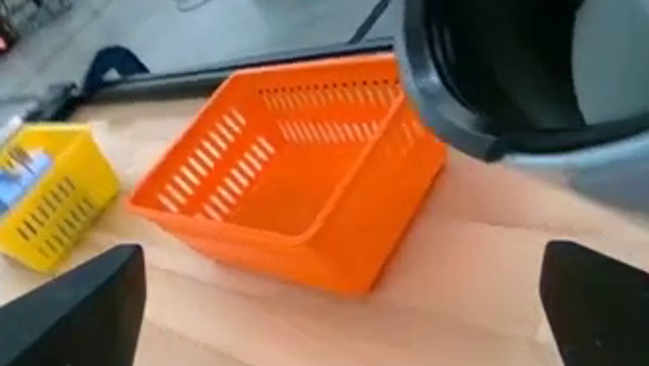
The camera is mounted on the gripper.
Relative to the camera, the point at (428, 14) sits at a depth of 4.6 inches.
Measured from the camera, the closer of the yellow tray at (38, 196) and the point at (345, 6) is the yellow tray at (38, 196).
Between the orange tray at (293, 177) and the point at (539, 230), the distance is 6.2 inches.
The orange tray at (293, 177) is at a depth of 14.8 inches.
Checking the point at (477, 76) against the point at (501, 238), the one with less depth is the point at (477, 76).
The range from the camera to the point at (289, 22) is 113.9 inches.
